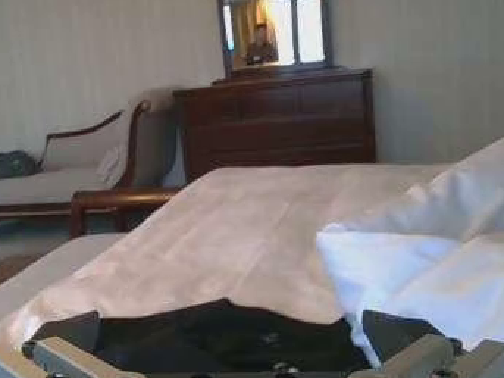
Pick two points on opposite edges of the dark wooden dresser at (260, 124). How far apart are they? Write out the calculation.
Actual size ≈ 105.6 cm
Opposite edges: (183, 132), (372, 113)
Size in the image = √((372 - 183)² + (132 - 113)²) = 190 px
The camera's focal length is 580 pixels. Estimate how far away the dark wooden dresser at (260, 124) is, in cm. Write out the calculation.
Depth = focal length × actual size / size in the image = 580 × 105.6 / 190 = 322.4 cm
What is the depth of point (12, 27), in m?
3.983
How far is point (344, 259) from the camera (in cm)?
55.6
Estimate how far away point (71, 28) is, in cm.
387.1
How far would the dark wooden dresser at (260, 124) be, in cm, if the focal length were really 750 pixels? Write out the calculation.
Depth = focal length × actual size / size in the image = 750 × 105.6 / 190 = 416.8 cm
